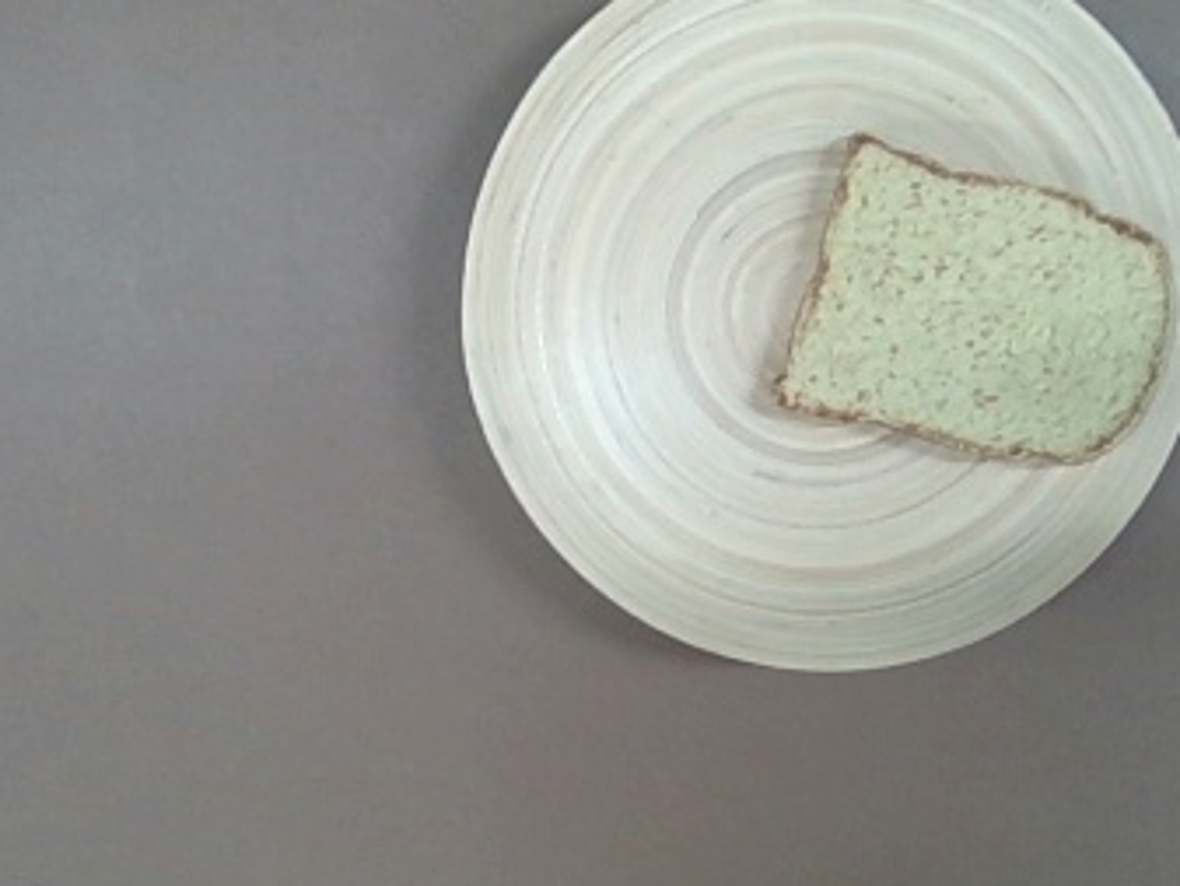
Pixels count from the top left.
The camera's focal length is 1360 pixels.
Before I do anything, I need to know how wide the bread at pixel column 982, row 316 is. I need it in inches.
5.5 in.

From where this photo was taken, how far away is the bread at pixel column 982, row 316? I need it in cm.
55.7 cm.

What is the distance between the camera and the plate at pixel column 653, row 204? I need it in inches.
22.6 in.

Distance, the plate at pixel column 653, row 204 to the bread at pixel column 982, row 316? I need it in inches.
5.7 in.

